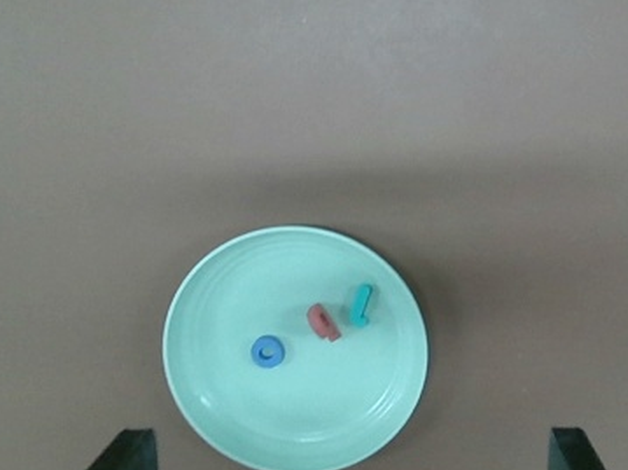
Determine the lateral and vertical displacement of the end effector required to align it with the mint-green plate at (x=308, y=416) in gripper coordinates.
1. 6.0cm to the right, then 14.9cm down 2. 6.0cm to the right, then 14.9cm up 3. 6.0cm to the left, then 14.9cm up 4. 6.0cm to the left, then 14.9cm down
4
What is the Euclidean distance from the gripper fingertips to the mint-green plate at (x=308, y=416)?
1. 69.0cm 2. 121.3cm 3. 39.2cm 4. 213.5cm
3
